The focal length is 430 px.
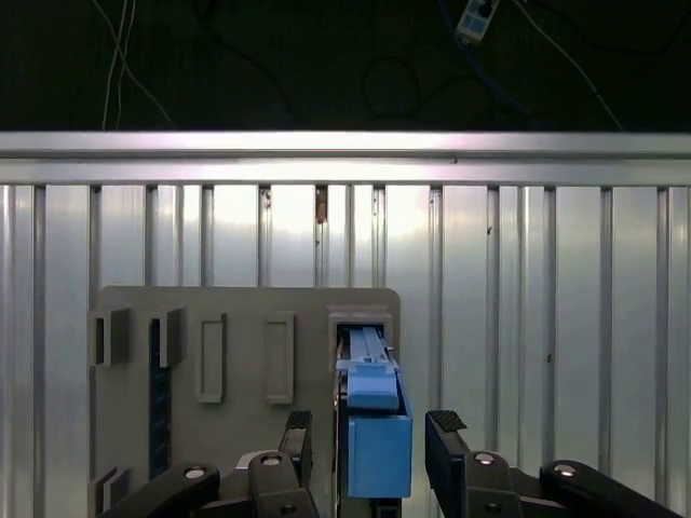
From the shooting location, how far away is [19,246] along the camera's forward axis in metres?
0.299

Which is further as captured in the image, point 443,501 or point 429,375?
point 429,375

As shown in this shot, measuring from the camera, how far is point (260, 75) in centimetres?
112.5

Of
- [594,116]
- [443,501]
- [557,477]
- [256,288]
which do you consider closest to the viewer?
[557,477]

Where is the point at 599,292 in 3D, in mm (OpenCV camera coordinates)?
(180, 21, 298)

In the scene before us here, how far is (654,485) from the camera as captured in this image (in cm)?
29.6

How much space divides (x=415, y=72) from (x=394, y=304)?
989 mm

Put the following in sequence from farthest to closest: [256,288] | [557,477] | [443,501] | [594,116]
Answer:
[594,116], [256,288], [443,501], [557,477]

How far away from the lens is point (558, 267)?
0.298 meters

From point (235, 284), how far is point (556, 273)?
0.732 feet

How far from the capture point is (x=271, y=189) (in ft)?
0.983

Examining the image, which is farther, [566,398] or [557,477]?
[566,398]

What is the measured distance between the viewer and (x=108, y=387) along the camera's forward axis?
29.2 cm

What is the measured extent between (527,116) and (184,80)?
911mm

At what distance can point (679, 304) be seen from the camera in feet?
0.975

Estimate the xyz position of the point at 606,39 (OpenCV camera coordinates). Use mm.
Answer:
(693, -591, 1114)

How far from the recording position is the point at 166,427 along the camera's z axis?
0.284 m

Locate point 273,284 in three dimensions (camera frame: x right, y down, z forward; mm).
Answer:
(-48, 14, 297)

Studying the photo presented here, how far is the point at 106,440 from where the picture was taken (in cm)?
29.2

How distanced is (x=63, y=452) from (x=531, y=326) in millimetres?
341

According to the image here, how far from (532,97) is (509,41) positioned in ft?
0.525

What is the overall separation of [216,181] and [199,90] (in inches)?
38.21

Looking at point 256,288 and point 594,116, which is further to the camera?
point 594,116
